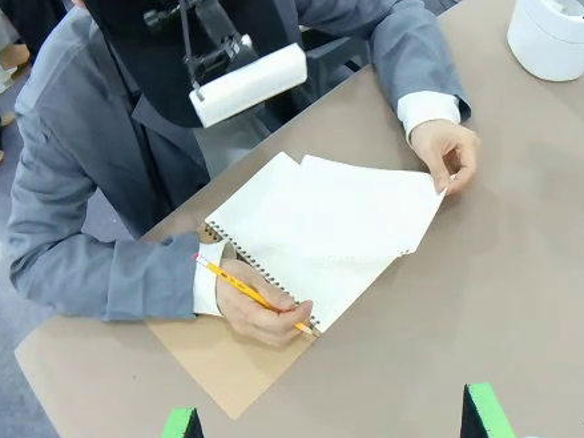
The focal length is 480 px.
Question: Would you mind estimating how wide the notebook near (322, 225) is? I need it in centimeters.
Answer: 19.9 cm

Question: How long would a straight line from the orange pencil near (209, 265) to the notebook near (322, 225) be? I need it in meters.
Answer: 0.151 m

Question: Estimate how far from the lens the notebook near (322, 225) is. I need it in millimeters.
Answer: 591 mm

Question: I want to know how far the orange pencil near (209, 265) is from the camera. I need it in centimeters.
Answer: 53.2 cm

